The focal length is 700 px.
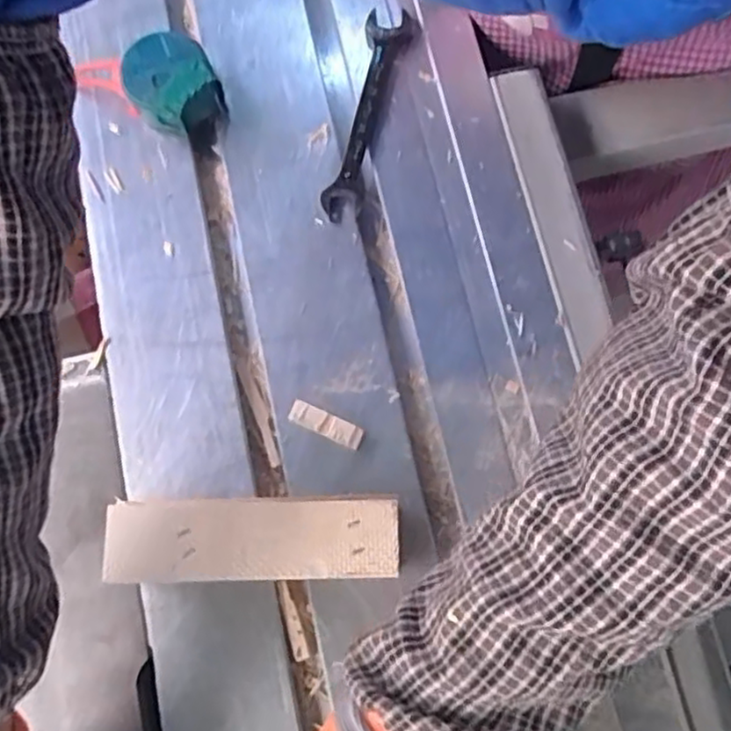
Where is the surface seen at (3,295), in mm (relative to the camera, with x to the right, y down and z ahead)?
(-138, -26, 276)

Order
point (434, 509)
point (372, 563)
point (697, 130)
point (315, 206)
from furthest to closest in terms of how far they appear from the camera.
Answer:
1. point (697, 130)
2. point (315, 206)
3. point (434, 509)
4. point (372, 563)

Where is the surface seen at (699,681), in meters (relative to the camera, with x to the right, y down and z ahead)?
(0.218, 0.206, 0.436)

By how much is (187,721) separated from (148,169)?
388 mm

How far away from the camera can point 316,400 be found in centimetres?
48.4

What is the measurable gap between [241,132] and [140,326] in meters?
0.17

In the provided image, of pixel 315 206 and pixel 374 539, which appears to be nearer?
pixel 374 539

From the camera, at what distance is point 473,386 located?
47.9 cm

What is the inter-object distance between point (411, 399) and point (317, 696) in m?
0.20

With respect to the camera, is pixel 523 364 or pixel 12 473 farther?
pixel 523 364

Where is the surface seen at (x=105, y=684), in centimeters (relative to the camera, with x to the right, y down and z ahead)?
(-16.6, 20.5, 44.8)

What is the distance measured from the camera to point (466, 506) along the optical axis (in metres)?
0.46

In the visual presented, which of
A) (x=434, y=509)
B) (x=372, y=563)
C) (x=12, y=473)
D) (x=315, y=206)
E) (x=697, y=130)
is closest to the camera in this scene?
(x=12, y=473)

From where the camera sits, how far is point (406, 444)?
1.548ft

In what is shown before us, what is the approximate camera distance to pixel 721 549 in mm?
255

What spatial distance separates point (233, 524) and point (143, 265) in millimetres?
204

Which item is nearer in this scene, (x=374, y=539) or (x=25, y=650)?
(x=25, y=650)

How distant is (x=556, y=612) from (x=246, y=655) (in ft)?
0.80

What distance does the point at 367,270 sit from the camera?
1.674ft

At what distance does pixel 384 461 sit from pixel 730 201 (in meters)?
0.28

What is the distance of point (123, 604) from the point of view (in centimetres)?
46.1

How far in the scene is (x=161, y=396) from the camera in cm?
49.3

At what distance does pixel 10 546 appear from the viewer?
309mm
